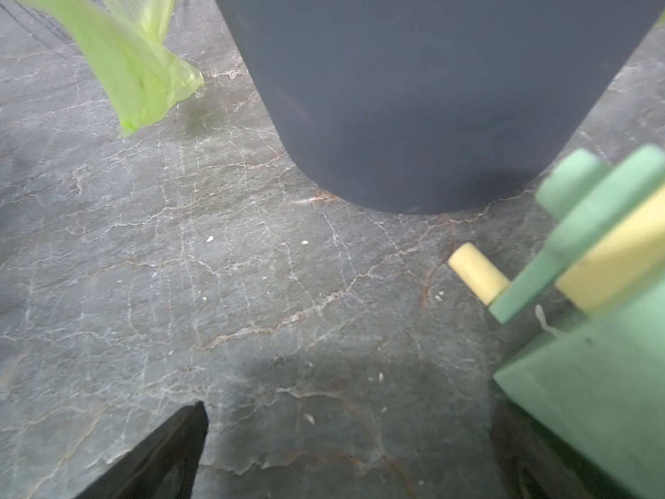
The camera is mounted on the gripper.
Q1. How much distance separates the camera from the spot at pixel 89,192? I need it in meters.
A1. 0.177 m

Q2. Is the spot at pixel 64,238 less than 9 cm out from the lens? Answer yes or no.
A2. No

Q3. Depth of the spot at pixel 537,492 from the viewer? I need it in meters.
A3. 0.078 m

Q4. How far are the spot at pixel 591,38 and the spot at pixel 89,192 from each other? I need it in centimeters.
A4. 22.6 cm

